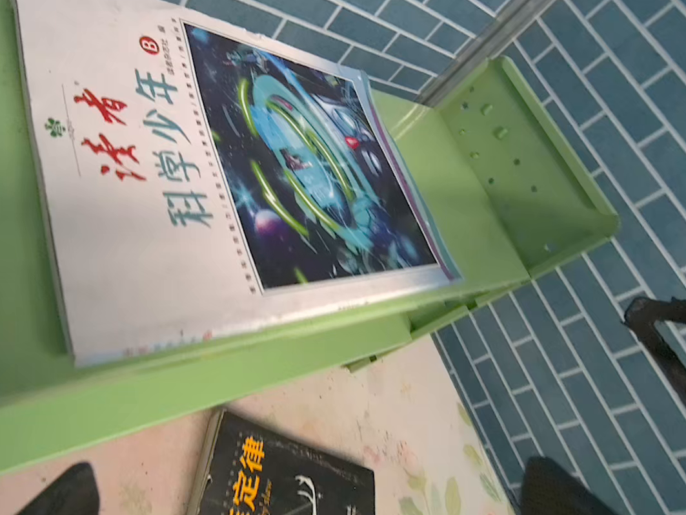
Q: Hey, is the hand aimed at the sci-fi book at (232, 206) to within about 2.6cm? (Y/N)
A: N
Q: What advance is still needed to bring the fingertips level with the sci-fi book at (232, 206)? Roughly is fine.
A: 14cm
